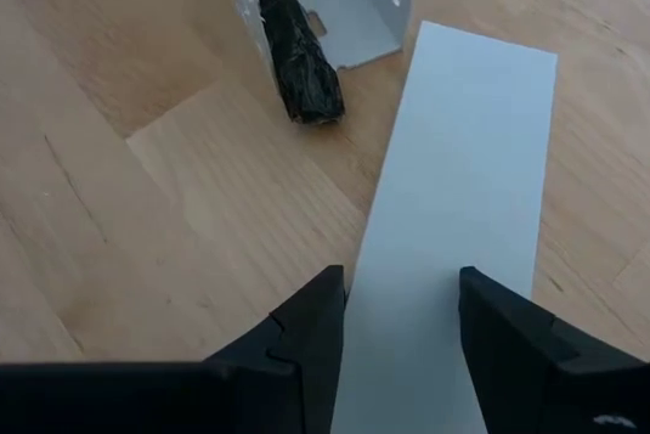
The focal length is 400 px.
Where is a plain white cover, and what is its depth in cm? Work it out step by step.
Location: (455, 217)
Endpoints: (368, 224), (534, 266)
Span in the image = sqrt((534 - 368)^2 + (266 - 224)^2) = 171 px
True span: about 5.0 cm
Distance from the camera = focal length * true span / span in the image = 400 * 5.0 / 171 = 11.7 cm
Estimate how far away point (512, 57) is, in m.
0.136
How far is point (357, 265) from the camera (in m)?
0.113
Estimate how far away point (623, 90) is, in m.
0.137
